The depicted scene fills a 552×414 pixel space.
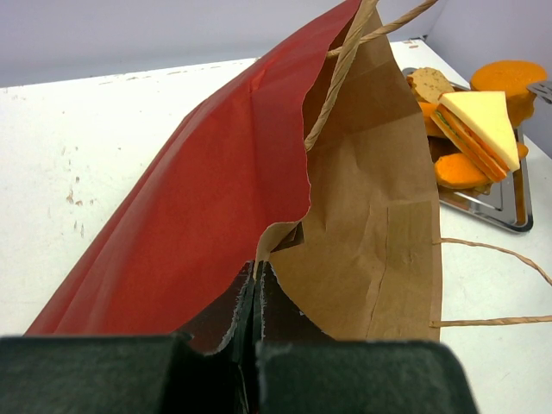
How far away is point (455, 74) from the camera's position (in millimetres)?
755

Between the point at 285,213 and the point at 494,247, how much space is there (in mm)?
459

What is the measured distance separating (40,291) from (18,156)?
0.651ft

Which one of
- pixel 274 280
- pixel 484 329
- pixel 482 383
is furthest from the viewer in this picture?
pixel 484 329

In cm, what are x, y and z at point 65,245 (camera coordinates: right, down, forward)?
(-24.5, 4.1, 37.9)

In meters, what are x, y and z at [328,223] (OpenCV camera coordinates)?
(0.047, 0.014, 0.342)

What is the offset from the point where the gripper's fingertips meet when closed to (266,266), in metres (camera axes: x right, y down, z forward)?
(0.002, -0.002, -0.014)

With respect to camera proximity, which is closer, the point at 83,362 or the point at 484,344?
the point at 83,362

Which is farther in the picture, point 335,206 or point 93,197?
point 93,197

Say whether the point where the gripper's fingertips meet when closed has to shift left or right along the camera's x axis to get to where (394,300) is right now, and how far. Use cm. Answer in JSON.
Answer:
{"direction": "right", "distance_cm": 9.8}

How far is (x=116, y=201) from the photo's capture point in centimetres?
42.2

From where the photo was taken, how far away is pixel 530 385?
0.38m

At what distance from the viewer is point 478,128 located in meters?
0.49

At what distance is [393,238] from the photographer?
0.30m

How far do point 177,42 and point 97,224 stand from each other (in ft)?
1.20

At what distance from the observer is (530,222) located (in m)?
0.52

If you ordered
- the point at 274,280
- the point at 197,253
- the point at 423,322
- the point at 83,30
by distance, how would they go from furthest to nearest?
the point at 83,30, the point at 423,322, the point at 197,253, the point at 274,280

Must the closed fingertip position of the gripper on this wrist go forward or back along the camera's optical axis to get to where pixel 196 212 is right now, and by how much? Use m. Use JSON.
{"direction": "forward", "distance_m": 0.023}

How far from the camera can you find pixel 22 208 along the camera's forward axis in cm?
39.4

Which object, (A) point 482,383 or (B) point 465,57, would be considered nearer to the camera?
(A) point 482,383

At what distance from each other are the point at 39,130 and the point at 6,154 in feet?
0.17

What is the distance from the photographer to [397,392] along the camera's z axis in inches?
1.20

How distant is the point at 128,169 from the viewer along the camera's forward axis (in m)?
0.45

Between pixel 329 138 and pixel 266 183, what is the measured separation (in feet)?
0.65

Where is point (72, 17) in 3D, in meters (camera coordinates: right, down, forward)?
(-0.306, -0.282, 0.488)

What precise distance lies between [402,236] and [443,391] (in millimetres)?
281

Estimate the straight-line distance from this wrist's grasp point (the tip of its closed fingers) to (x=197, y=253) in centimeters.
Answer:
3.8
